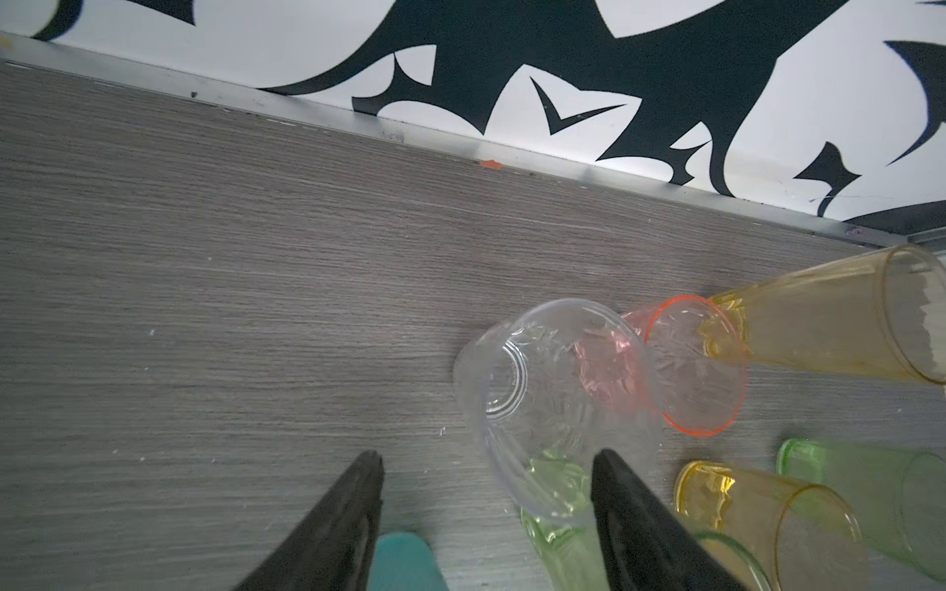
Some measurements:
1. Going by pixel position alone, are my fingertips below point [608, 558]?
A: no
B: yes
A: no
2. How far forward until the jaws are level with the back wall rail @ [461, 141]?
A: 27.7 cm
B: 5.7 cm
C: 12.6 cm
A: 27.7 cm
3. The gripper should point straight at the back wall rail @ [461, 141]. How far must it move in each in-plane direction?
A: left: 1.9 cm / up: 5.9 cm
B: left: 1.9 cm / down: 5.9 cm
A: left: 1.9 cm / up: 5.9 cm
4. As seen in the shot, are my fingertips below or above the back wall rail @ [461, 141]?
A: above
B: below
B: below
